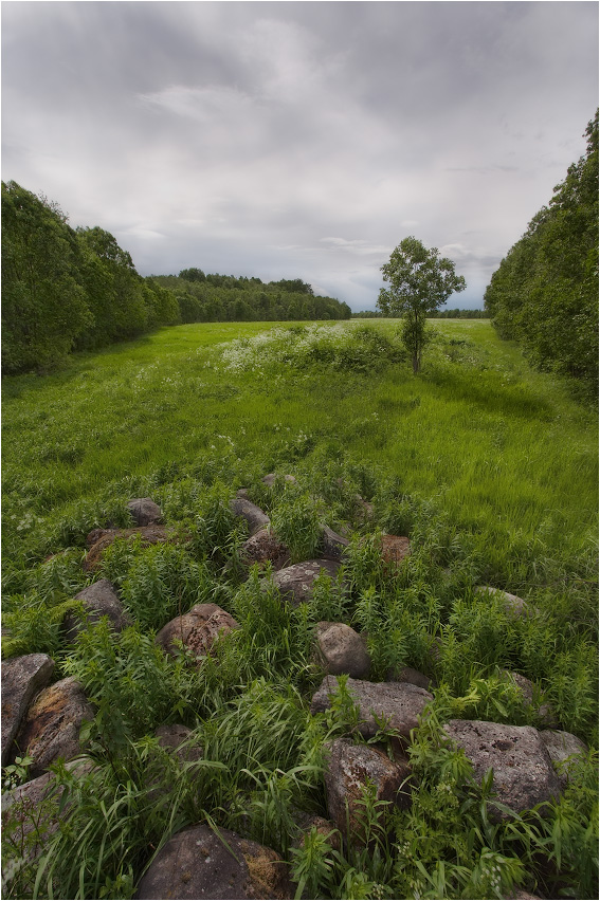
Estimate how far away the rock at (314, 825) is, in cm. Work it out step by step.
Edges: (292, 840), (340, 840)
True size ≈ 34.1 cm
Size in the image = 340 - 292 = 48 px
Focal length ≈ 390 px
Distance from the camera = focal length * true size / size in the image = 390 * 34.1 / 48 = 277.1 cm
